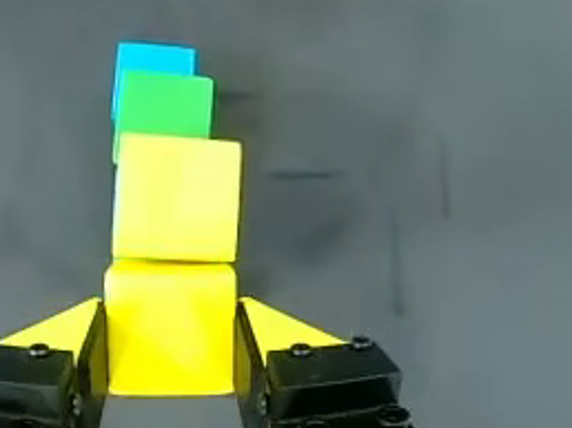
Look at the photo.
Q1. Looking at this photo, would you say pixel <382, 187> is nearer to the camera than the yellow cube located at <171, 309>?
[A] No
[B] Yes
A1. A

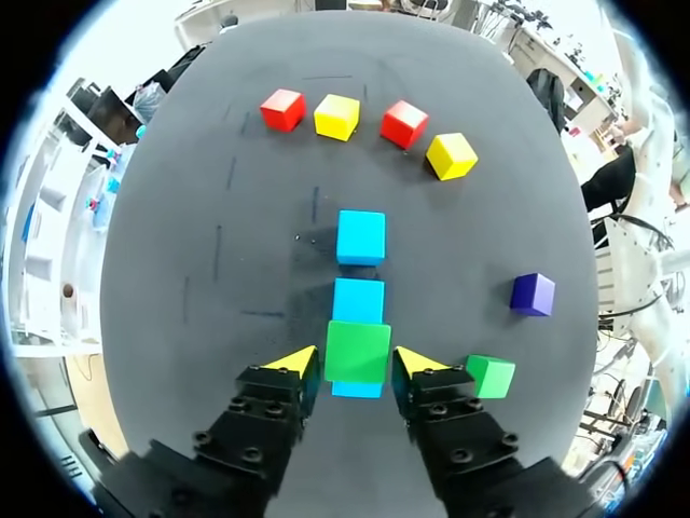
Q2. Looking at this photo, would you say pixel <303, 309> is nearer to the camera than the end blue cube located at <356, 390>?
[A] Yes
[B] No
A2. B

